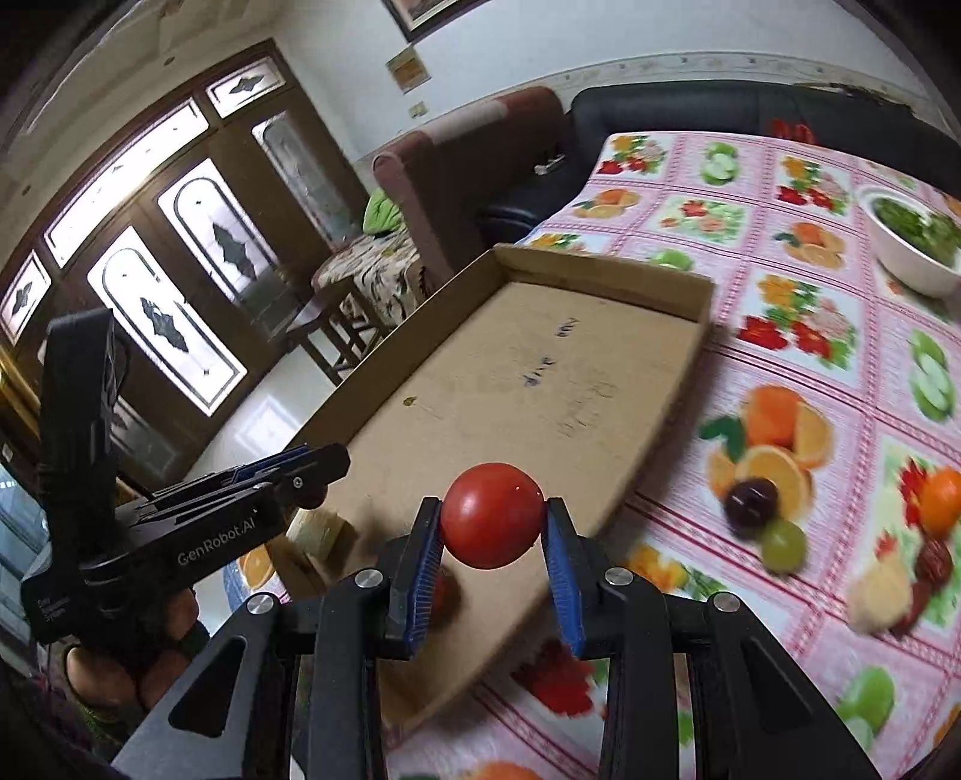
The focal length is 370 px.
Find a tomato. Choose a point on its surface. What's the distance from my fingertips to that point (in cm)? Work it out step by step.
Where the fingertips would meet: pixel (492, 514), depth ≈ 12.9 cm
Tomato: pixel (492, 513), depth ≈ 10.3 cm
Ahead = object depth - fingertip depth = 10.3 - 12.9 = -2.6 cm
Right of the fingertips ≈ 0.0 cm
Down from the fingertips ≈ -0.8 cm
Distance = sqrt(ahead^2 + right^2 + down^2) = sqrt((-2.6)^2 + 0.0^2 + (-0.8)^2) = 2.7 cm
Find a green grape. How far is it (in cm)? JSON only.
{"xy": [782, 540], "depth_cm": 11.5}
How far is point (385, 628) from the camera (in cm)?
6.4
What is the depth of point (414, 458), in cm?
24.1
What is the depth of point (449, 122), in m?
1.052
